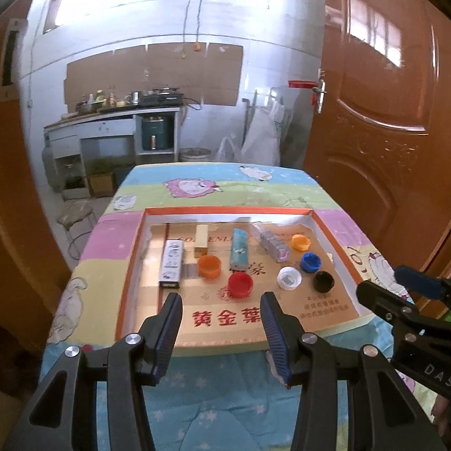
Query: open gripper how much for the orange cap at (208,263)? A rough figure will do. Spell it out.
Result: thirty millimetres
Query: Distance of the white cap at (289,278) from the lens? A rough figure will do. Spell it out.
Result: two hundred sixty-nine millimetres
Query: Kindly provide the distance between the blue cap at (310,263) and the orange cap at (208,263). A rough figure will do. Spell it out.
Result: one hundred forty-seven millimetres
